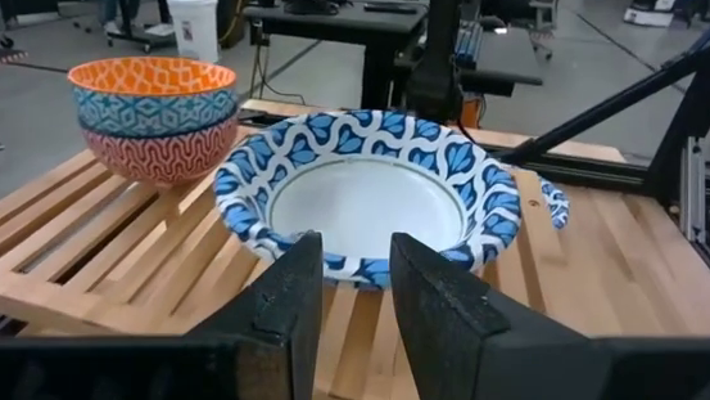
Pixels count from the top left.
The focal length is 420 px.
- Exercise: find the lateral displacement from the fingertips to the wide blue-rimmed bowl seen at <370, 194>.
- 0.025 m to the right
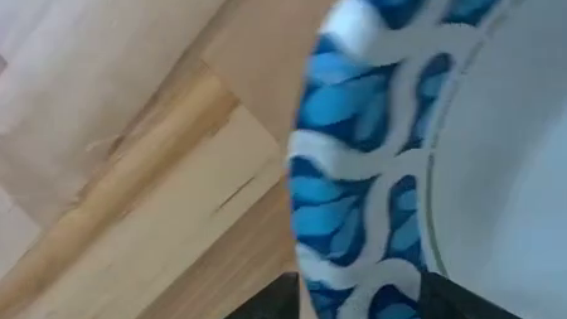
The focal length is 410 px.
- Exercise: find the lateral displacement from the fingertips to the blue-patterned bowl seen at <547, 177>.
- 0.051 m to the right
